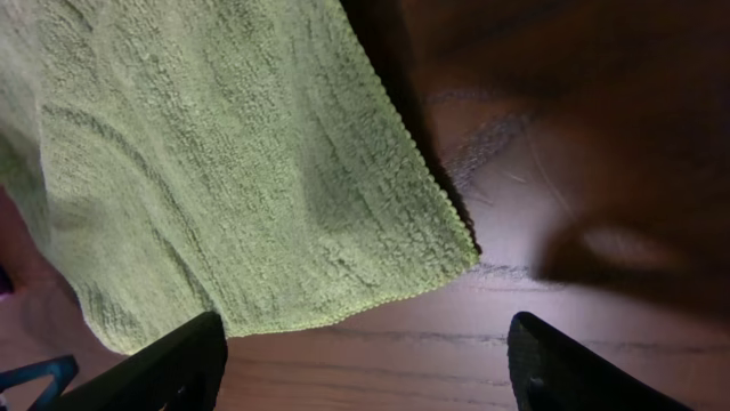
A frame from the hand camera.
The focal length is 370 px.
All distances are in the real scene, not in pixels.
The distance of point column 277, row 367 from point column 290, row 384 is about 11 mm.
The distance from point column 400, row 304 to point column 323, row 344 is 50 mm.
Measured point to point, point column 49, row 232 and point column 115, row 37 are 162 mm apart.
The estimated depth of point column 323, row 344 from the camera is 162 mm.
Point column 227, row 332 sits 196 mm from the camera.
